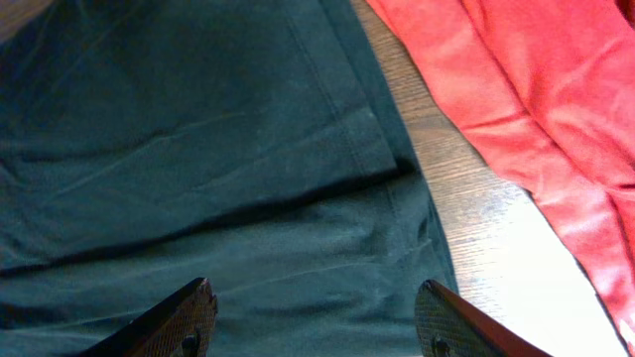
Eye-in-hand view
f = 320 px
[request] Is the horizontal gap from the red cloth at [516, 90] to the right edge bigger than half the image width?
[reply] no
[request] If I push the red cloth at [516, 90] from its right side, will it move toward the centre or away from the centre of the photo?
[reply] toward the centre
